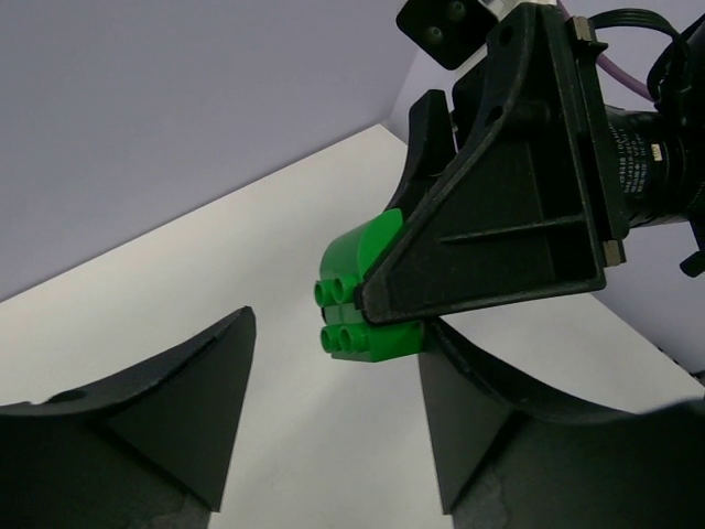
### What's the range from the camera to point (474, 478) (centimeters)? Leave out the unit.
7.9

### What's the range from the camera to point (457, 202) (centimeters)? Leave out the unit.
13.8

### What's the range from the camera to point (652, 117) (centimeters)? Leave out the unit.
18.6

